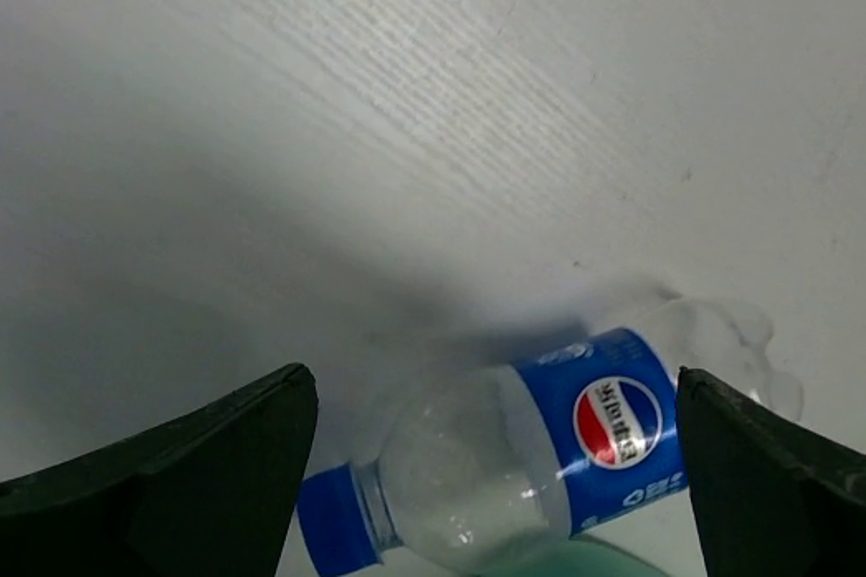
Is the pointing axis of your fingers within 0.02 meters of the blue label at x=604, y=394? no
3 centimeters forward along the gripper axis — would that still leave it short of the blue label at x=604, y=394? no
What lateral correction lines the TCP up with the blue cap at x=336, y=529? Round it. 5 centimeters left
